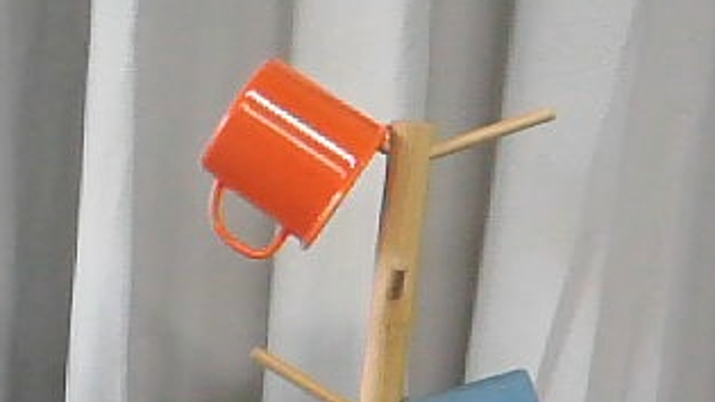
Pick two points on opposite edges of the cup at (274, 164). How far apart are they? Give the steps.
Real size ≈ 6.7 cm
Edge pixels: (218, 129), (337, 204)
Size in pixels = √((337 - 218)² + (204 - 129)²) = 141 px
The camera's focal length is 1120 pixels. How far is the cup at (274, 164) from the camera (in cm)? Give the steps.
Depth = focal length × real size / size in pixels = 1120 × 6.7 / 141 = 53.2 cm
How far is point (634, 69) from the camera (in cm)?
65.0
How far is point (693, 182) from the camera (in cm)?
67.1
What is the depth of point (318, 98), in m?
0.541
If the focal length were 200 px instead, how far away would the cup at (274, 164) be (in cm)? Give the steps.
Depth = focal length × real size / size in pixels = 200 × 6.7 / 141 = 9.5 cm
